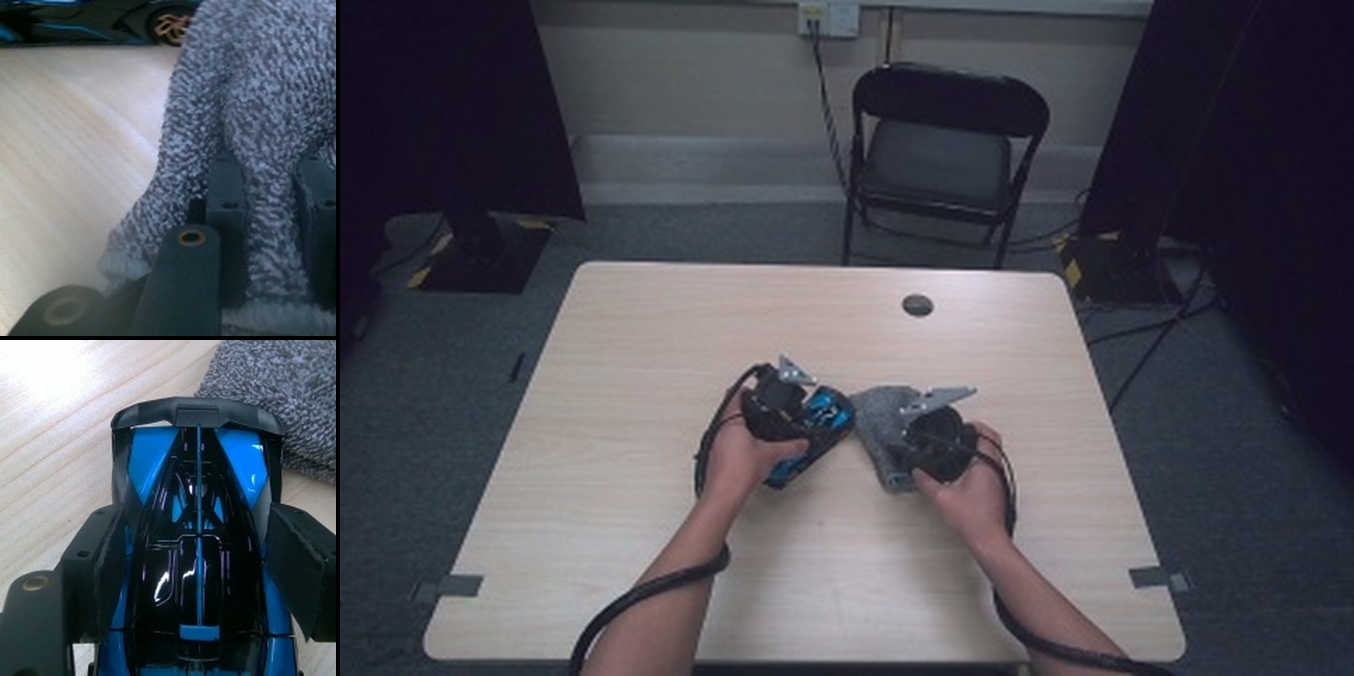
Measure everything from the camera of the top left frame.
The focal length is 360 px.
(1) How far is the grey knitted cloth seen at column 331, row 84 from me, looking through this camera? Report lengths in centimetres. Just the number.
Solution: 8.1
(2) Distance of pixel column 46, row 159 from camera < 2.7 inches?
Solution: No.
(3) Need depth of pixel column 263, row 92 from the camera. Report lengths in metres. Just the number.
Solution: 0.086
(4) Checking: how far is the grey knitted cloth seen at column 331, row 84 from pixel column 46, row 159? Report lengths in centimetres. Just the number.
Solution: 10.3
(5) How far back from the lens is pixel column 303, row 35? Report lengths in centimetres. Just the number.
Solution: 8.6
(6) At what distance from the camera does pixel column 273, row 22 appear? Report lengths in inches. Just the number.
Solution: 3.5
